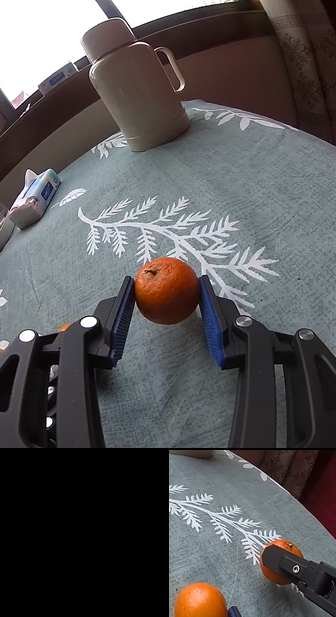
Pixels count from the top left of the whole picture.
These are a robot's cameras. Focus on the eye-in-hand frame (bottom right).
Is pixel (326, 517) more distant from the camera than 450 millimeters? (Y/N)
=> Y
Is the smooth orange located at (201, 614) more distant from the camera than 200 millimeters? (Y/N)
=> N
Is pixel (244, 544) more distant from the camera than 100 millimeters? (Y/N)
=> Y
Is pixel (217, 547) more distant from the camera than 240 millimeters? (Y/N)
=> N
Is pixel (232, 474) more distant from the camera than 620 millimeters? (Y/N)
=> N
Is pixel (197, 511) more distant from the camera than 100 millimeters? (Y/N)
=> Y
